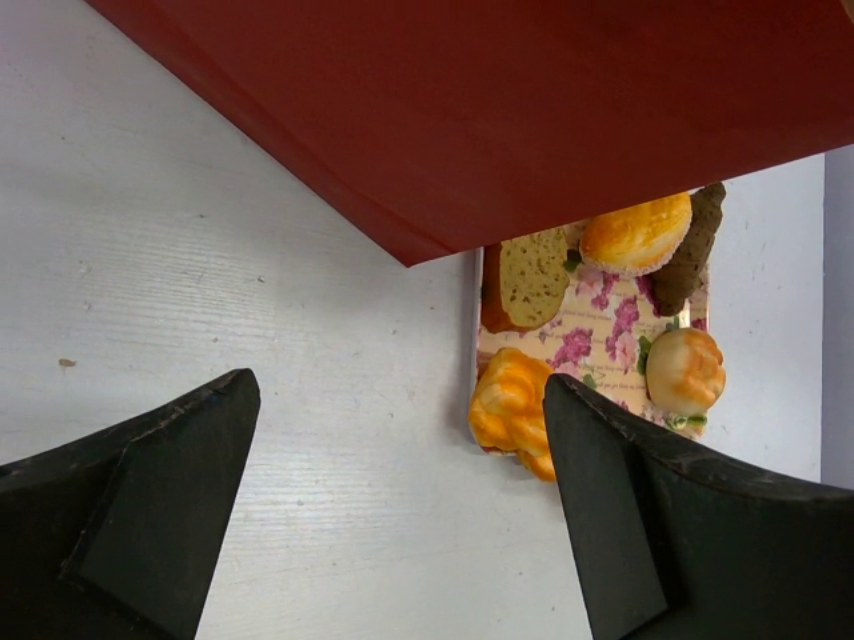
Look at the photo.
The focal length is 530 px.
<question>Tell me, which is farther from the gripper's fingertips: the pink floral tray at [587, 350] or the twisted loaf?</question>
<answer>the pink floral tray</answer>
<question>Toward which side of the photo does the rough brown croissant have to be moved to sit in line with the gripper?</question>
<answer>left</answer>
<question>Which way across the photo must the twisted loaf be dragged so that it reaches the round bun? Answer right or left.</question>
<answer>right</answer>
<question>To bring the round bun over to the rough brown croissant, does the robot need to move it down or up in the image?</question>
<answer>up</answer>
